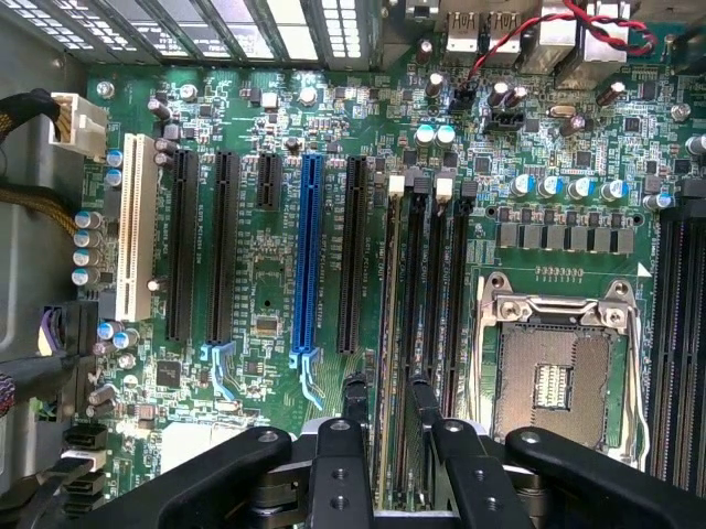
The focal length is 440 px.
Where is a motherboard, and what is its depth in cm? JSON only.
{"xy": [317, 228], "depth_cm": 20.0}
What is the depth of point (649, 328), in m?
0.197
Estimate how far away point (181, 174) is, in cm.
20.0
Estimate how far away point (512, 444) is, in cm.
10.0
